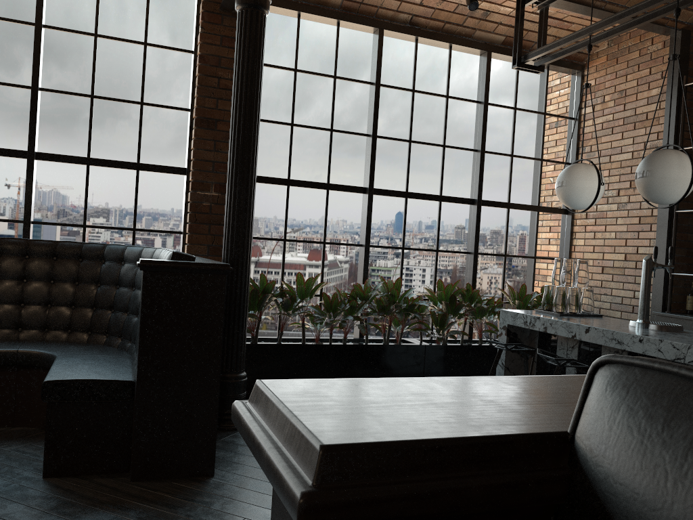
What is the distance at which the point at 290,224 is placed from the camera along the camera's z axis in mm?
5607

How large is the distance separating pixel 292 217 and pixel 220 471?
2777mm

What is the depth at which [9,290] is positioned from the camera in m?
4.25

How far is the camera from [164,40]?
16.9ft

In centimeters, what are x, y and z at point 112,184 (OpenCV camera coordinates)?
(-197, -63, 505)

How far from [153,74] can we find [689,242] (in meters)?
5.10

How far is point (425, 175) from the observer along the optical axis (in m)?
6.09

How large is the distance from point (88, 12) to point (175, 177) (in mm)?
1491

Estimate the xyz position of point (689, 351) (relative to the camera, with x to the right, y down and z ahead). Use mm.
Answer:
(1757, 466, 3070)

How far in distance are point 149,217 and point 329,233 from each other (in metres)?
1.65

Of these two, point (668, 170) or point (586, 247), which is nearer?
point (668, 170)

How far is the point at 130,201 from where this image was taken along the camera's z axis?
5.10 m

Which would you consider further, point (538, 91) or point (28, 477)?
point (538, 91)

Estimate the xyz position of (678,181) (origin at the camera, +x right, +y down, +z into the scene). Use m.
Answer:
(1.95, -0.46, 3.52)

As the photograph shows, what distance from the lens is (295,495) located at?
1.00ft

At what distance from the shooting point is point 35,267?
4.33 m

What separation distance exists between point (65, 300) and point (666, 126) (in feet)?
17.6

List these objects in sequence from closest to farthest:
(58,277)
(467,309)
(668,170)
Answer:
(668,170) < (58,277) < (467,309)

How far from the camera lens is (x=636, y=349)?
3.38m

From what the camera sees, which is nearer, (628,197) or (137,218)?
(137,218)

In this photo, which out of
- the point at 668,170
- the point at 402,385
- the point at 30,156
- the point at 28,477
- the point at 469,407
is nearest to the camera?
the point at 469,407

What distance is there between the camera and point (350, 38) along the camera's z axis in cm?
576

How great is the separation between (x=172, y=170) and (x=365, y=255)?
194cm
